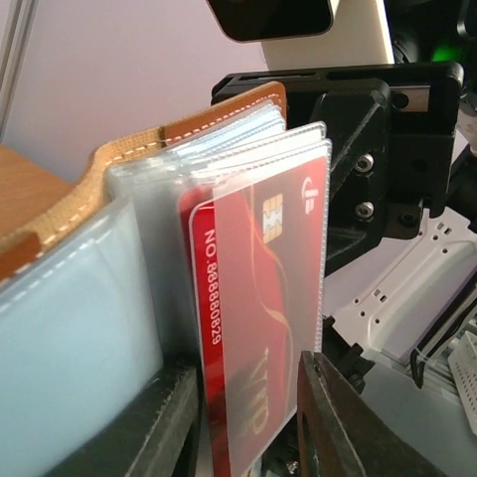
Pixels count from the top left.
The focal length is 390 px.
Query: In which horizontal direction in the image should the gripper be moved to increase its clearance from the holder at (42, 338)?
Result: Right.
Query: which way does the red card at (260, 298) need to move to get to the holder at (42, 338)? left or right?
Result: Left.
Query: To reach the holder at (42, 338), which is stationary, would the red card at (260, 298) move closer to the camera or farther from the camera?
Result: Closer.
